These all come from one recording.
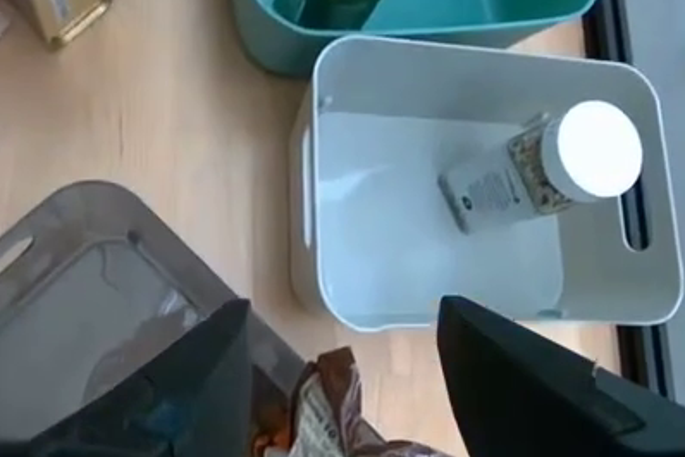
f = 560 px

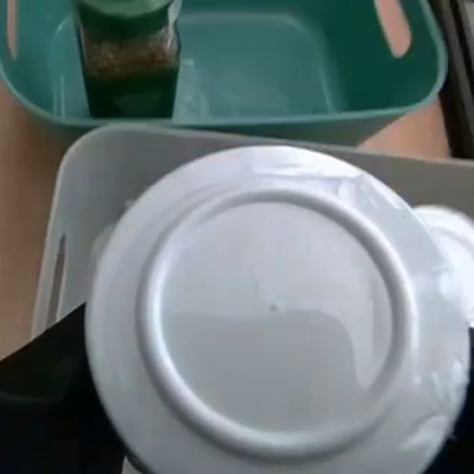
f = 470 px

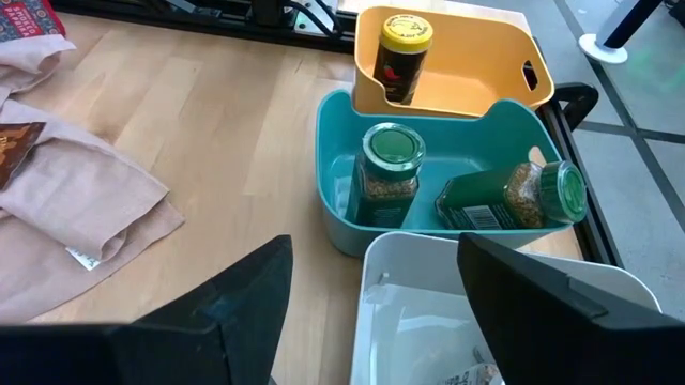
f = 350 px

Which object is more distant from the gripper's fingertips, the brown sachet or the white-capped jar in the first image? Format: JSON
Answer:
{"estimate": "white-capped jar"}
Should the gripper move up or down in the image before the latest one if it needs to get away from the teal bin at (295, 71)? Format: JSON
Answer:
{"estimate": "down"}
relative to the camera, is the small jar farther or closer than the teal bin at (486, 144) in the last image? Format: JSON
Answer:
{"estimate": "closer"}
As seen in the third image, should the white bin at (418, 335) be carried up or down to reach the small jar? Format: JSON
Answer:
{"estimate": "up"}
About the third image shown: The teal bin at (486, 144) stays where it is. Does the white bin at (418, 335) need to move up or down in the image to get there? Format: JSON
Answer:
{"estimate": "up"}
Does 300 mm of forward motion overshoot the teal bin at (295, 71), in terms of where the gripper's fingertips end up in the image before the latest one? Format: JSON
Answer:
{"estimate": true}
